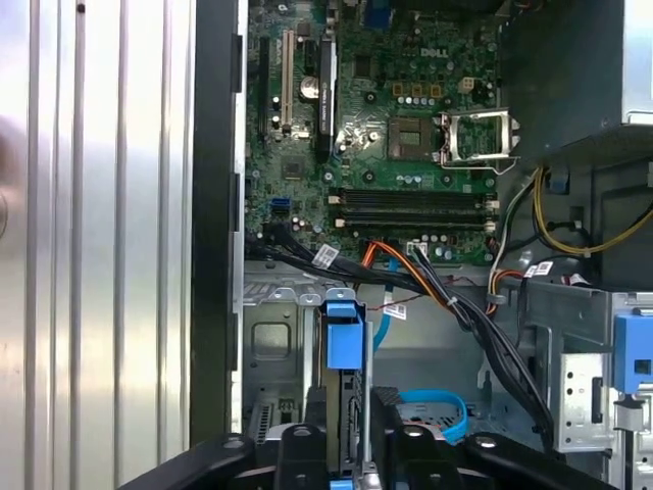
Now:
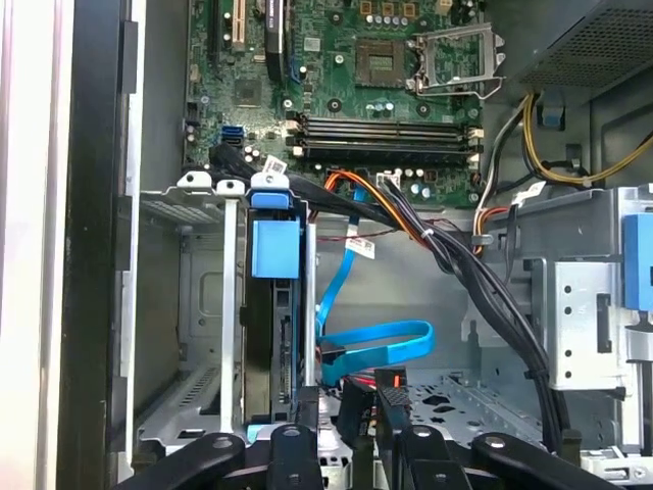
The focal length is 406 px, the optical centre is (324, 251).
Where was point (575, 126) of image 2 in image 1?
[578, 190]
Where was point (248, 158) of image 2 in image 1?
[296, 227]
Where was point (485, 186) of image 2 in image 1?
[499, 248]
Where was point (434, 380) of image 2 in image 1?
[451, 412]
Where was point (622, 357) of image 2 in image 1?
[610, 426]
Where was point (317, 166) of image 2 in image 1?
[355, 234]
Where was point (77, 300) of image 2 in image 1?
[200, 397]
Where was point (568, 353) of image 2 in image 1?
[569, 424]
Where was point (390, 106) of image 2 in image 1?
[418, 179]
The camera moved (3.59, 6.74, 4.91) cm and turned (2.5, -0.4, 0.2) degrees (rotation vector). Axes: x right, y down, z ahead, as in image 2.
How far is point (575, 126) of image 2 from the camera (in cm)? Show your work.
Match in image 1: (578, 190)
Lens distortion: small
Corrected for the turn = (578, 190) rotated by (-2.5, 0.4, -0.2) degrees = (580, 207)
Shift in y = 207 - 126 = 81 px
Pixels from centre = 207 - 251 = -44 px
Depth = (focal length · move down - pixels from centre · move ahead) / shift = (406 · 6.74 - (-44) · 4.91) / 81 = (2736.44 - (-216.04)) / 81 = 2952.48 / 81 = 36.5 cm
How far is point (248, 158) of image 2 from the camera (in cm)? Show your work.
Match in image 1: (296, 227)
Lens distortion: small
Corrected for the turn = (296, 227) rotated by (-2.5, 0.4, -0.2) degrees = (299, 245)
Shift in y = 245 - 158 = 87 px
Pixels from centre = 245 - 251 = -6 px
Depth = (focal length · move down - pixels from centre · move ahead) / shift = (406 · 6.74 - (-6) · 4.91) / 87 = (2736.44 - (-29.46)) / 87 = 2765.9 / 87 = 31.8 cm
